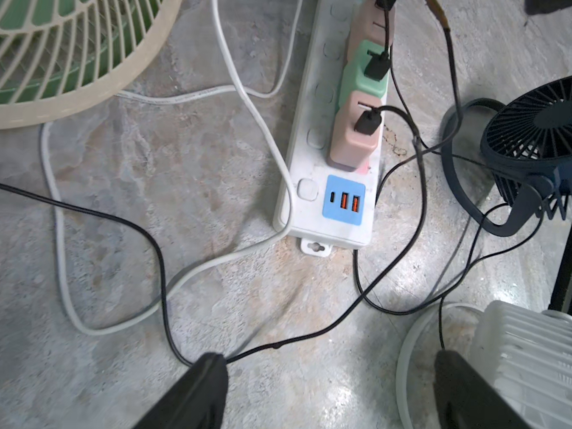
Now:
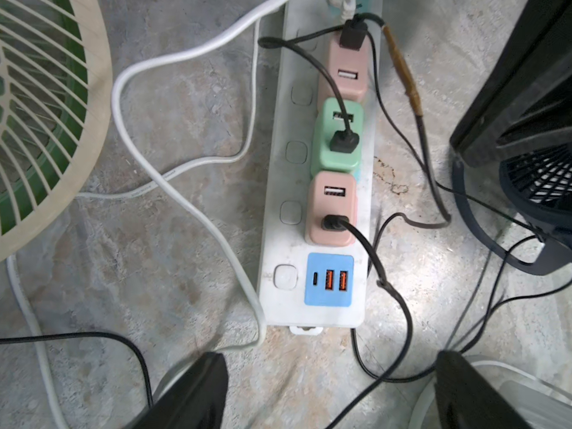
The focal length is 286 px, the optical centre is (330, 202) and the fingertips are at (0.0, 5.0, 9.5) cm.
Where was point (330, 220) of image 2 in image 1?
[368, 114]
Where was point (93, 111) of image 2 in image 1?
[163, 12]
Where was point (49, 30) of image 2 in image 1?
out of view
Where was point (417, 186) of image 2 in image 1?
[413, 152]
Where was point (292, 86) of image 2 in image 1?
[325, 42]
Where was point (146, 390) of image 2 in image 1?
[160, 282]
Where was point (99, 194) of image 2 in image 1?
[142, 96]
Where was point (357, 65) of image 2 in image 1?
[387, 22]
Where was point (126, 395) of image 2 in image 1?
[137, 285]
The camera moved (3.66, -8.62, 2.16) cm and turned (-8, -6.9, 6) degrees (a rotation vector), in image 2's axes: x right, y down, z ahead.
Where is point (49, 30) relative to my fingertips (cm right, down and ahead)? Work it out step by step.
Match in image 1: out of view, so can't triangulate
Depth by eye ~ 14.7 cm
Right of the camera ~ -14.5 cm
Down from the camera ~ -8.3 cm
Offset = (right, down, depth) - fingertips = (-14.5, -8.3, 14.7) - (0.0, 5.0, 9.5) = (-14.5, -13.3, 5.2) cm
Is that point where the fingertips would close? no
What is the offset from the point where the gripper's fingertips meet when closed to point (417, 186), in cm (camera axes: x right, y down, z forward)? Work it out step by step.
Match in image 1: (413, 152)
Lens distortion: small
Corrected for the turn = (413, 152) rotated by (8, 6.9, -6) degrees = (447, 95)
Parallax in y = 95 - 186 = -91 px
Pixels from centre = 95 - 202 = -107 px
Depth = (focal length * move down - pixels from centre * move ahead) / parallax = (286 * (-8.62) - (-107) * 2.16) / (-91) = (-2465.32 - (-231.12)) / (-91) = -2234.2 / (-91) = 24.6 cm
Right of the camera = (x - centre x) * depth / focal length = (417 - 330) * 24.6 / 286 = 7.5 cm
Down from the camera = (y - centre y) * depth / focal length = (186 - 202) * 24.6 / 286 = -1.4 cm
Offset = (right, down, depth) - fingertips = (7.5, -1.4, 24.6) - (0.0, 5.0, 9.5) = (7.5, -6.4, 15.1) cm
Is that point where the fingertips would close? no
